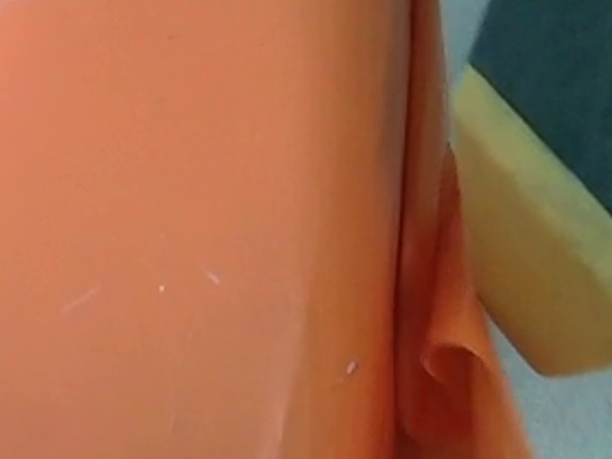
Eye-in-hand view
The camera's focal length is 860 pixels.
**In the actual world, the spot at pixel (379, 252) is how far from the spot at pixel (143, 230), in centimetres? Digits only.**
3.0

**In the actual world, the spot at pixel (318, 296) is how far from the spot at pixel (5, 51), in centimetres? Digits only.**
6.7

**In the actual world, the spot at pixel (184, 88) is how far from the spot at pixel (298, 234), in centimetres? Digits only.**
2.9

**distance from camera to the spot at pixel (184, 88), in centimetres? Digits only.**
11.7

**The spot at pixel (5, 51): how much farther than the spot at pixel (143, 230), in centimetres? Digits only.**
2.3

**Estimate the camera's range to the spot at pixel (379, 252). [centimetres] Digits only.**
11.0

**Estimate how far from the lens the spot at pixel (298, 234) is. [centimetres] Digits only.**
10.2

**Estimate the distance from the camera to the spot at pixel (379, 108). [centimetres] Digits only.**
11.7

